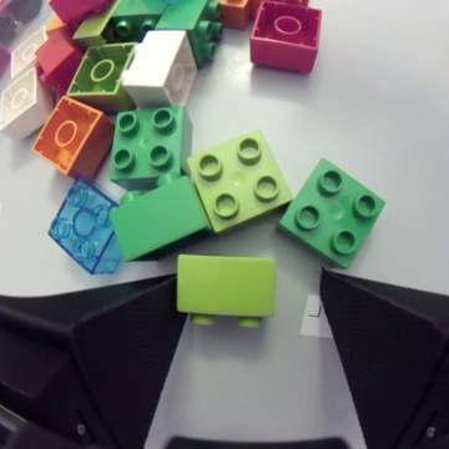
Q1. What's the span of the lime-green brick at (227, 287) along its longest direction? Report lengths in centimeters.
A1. About 3.0 cm.

